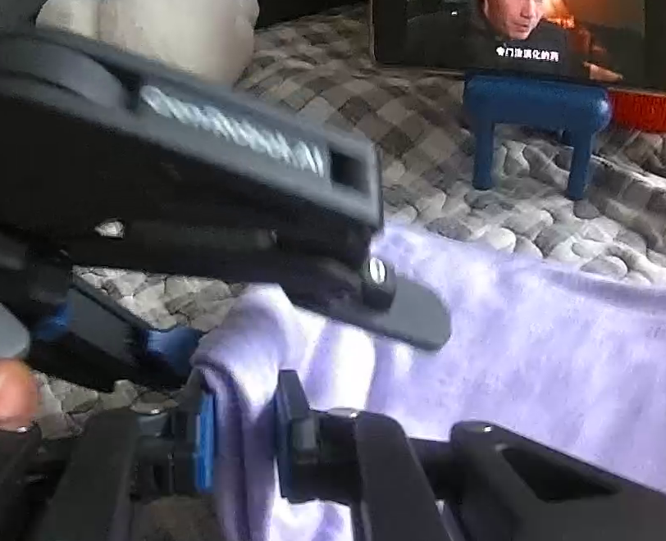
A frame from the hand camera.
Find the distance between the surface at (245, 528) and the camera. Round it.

Maybe 5 inches.

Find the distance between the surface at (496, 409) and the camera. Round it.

The camera is 8 inches from the surface at (496, 409).

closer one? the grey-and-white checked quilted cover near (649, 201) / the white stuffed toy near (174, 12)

That's the grey-and-white checked quilted cover.

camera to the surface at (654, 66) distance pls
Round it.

Approximately 11 inches.

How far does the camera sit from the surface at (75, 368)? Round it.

The camera is 7 inches from the surface at (75, 368).

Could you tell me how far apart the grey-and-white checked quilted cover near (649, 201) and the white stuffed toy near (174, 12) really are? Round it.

The distance is about 12 inches.

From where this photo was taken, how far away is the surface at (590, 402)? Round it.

Maybe 7 inches.

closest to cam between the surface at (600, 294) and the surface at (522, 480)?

The surface at (522, 480), I think.

